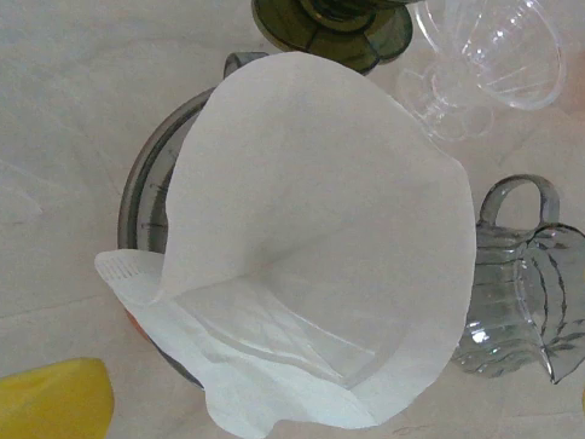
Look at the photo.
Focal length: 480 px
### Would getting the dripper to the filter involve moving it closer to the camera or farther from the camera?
farther

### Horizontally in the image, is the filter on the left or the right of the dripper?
right

